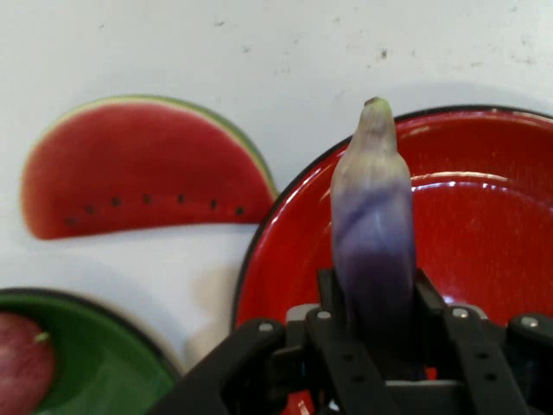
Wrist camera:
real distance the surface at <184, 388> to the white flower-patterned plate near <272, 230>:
not in frame
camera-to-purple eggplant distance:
14.8 cm
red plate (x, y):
<484, 215>
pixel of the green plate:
<86, 380>
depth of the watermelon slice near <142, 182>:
29.3 cm
